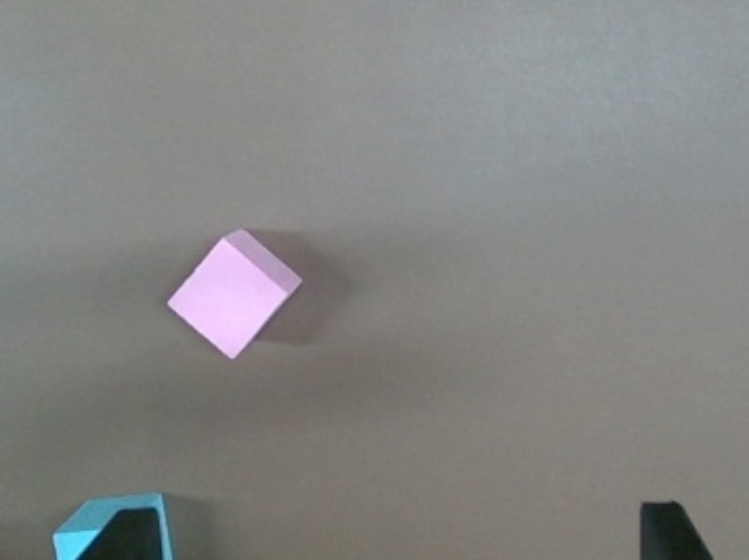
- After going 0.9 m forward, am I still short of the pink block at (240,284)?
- nope
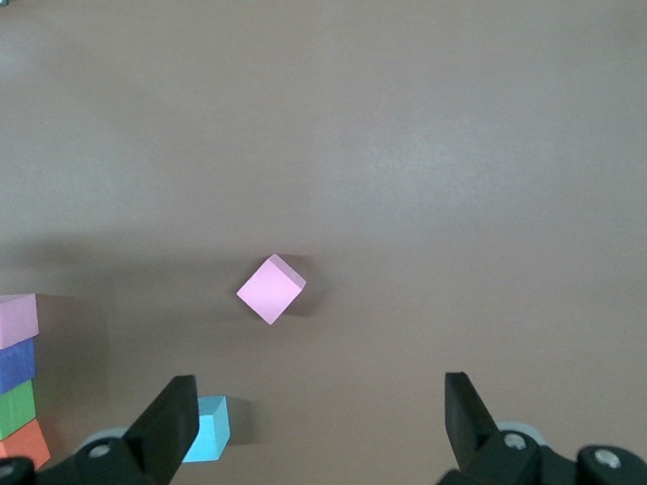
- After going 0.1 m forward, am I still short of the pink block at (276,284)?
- yep
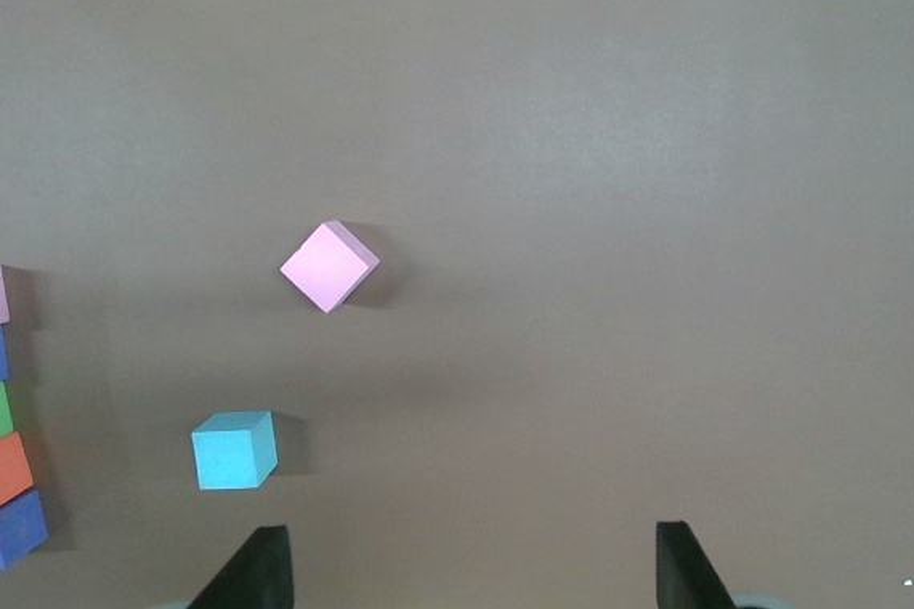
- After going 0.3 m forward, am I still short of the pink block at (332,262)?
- yep
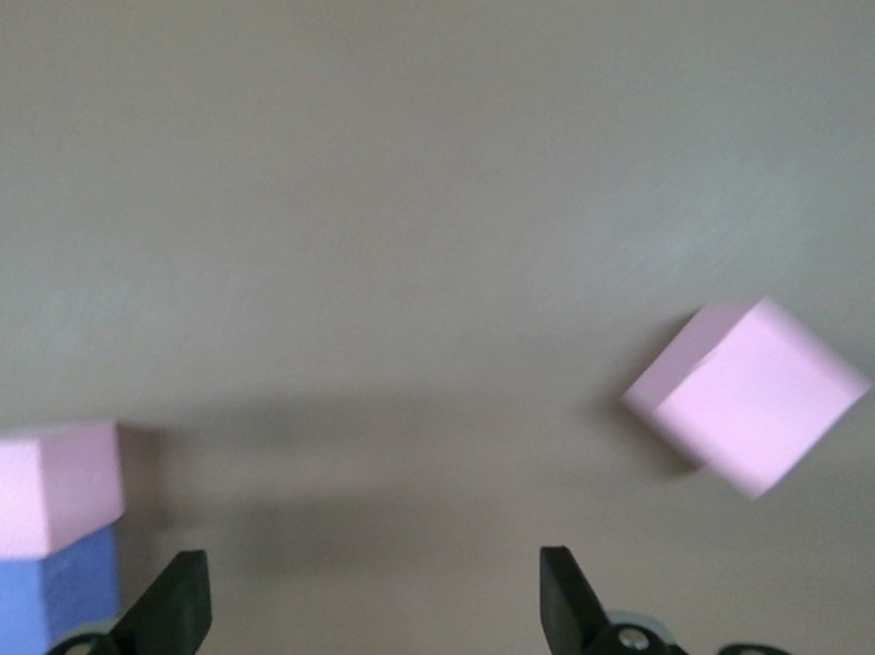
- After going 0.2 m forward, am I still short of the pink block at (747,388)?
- nope
